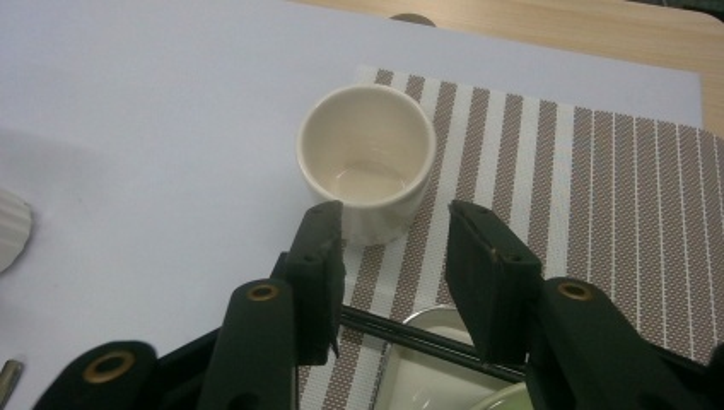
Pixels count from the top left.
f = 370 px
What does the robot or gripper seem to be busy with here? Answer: Handling tableware on a table
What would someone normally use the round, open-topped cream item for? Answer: Holding a drink
How far from the camera would you say the woven striped placemat at (600, 190) is? (Unit: meters) Answer in a sentence. Answer: From where the picture was taken, the woven striped placemat at (600, 190) is about 0.224 metres away.
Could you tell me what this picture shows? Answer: A black two-fingered gripper reaches over a table with a white surface, where a cream cup sits at the edge of a brown and white striped mat near a pale dish.
